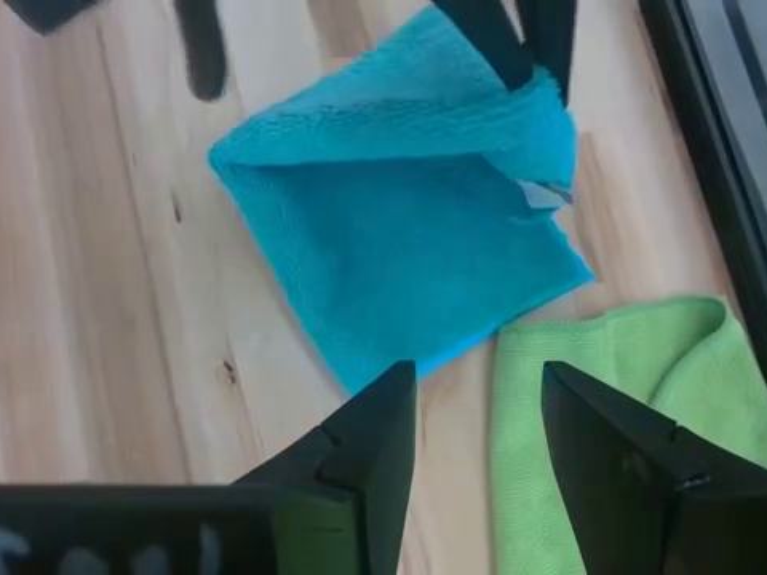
The left-right offset of the green towel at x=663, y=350 with respect to the end effector is 122 millimetres right.
Moving straight along its axis, the tool tip reaches the level of the green towel after 168 millimetres.
